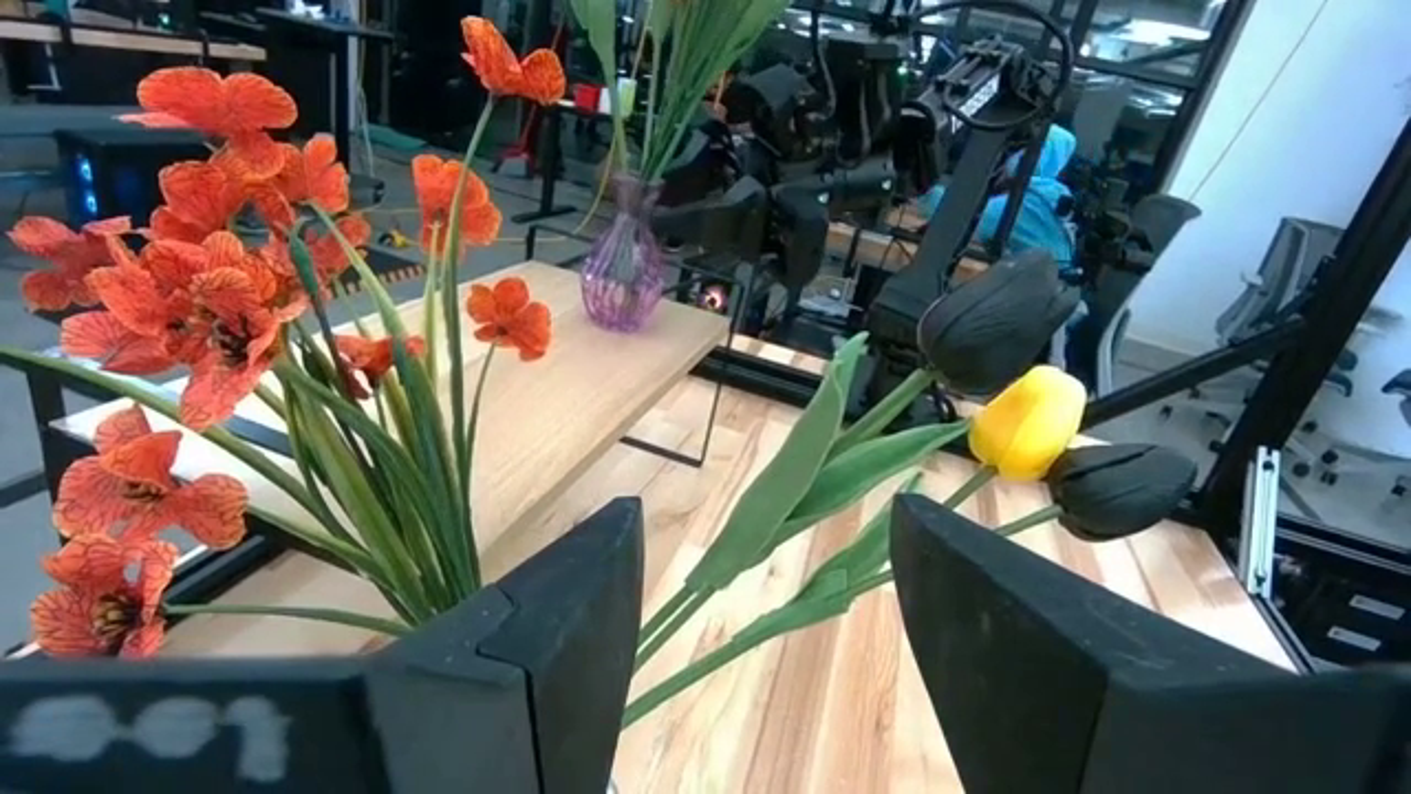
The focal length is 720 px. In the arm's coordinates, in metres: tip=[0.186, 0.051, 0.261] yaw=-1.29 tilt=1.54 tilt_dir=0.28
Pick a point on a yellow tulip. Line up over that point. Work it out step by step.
Yellow tulip: at (1030, 420)
Going straight down, the gripper lands: below the image
Gap right in the image ≈ 0.116 m
Gap up in the image ≈ 0.151 m
Image right, in the arm's axes = (cos(yaw), sin(yaw)) = (cos(-1.29), sin(-1.29)) = (0.277, -0.961)
Image up, in the arm's axes = (-sin(yaw), cos(yaw)) = (0.961, 0.277)
Move = gap right · image right + gap up · image up = 0.116 · (0.277, -0.961) + 0.151 · (0.961, 0.277) = (0.177, -0.070) m
Goal = tip + move = (0.186, 0.051) + (0.177, -0.070) = (0.363, -0.019) m
Distance to move = √(0.177² + (-0.070)²) = 0.190 m
Lined up already (within 0.02 m)? 0.190 ≥ 0.02, so no
